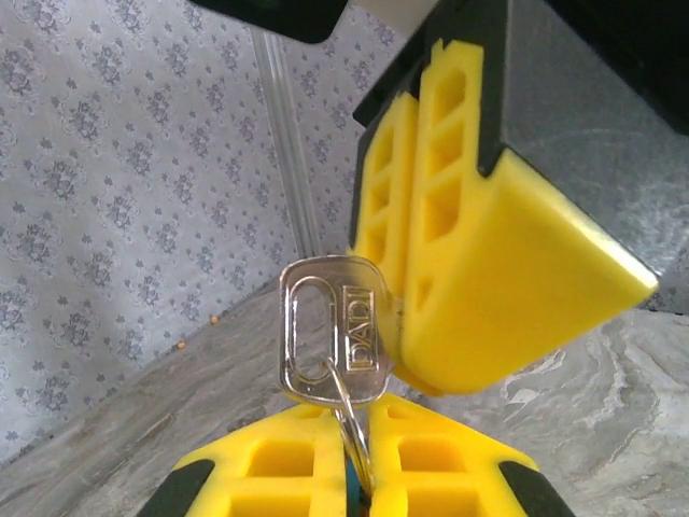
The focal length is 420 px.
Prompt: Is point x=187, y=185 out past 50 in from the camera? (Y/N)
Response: N.

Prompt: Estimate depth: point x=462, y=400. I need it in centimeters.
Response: 48.7 cm.

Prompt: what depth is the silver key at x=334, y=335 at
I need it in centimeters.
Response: 7.5 cm.

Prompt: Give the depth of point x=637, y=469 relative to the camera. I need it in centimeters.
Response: 37.6 cm.

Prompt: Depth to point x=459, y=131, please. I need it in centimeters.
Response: 7.5 cm.

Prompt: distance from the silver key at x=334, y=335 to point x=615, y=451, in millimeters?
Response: 443 mm.

